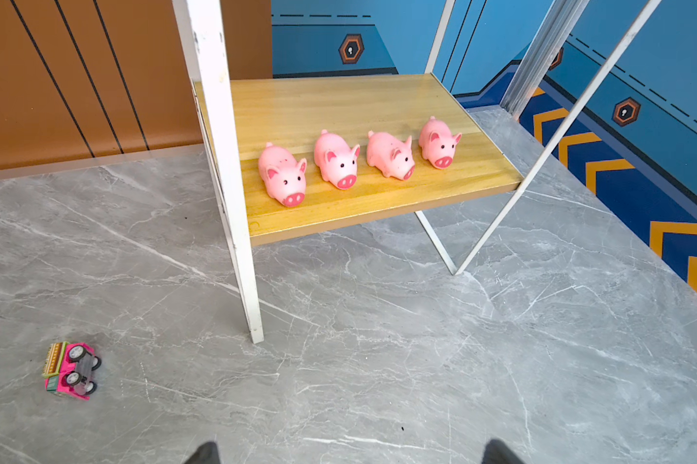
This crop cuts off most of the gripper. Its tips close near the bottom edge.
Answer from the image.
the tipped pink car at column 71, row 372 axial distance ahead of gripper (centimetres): 16.5
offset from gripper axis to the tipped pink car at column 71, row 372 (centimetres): left 24.9, then down 11.7
